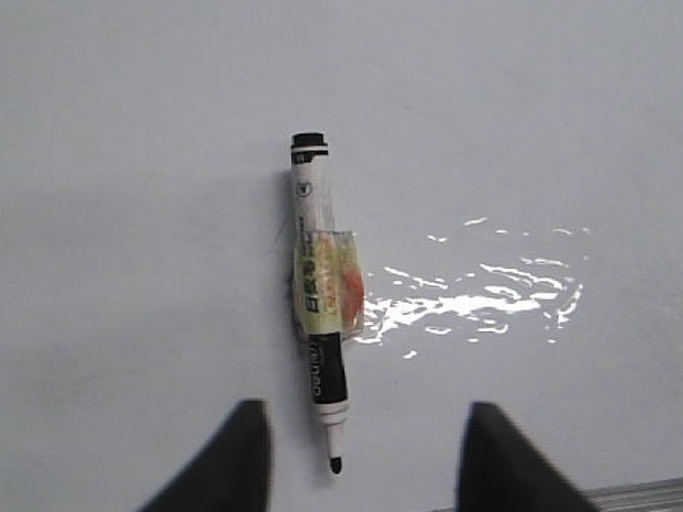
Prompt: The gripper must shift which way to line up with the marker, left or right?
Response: left

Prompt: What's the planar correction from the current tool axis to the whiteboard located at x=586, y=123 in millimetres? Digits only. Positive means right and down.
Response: [+102, -3]

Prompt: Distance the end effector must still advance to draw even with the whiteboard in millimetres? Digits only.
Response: 234

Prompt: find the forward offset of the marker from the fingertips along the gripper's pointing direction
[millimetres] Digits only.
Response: 170

